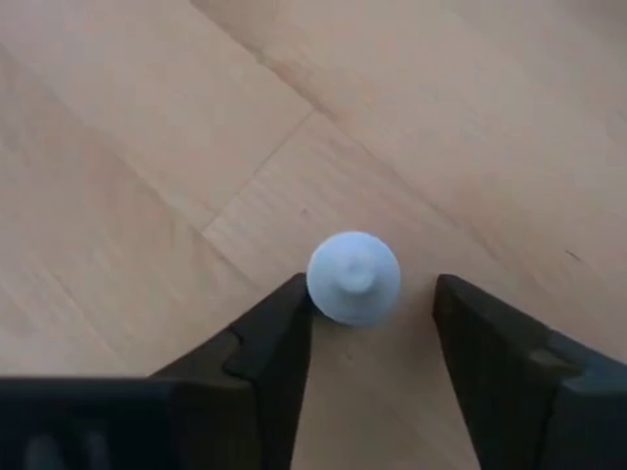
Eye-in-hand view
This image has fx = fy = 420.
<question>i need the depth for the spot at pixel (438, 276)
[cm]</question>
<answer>10.7 cm</answer>
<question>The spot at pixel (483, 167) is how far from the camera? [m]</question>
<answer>0.110 m</answer>
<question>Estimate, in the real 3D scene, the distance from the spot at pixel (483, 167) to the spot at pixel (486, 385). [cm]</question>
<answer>5.7 cm</answer>
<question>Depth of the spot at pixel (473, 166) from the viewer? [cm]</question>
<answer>11.0 cm</answer>
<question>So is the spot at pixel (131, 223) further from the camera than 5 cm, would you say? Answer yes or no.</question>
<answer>yes</answer>
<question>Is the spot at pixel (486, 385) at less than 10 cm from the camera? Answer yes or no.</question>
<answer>yes</answer>
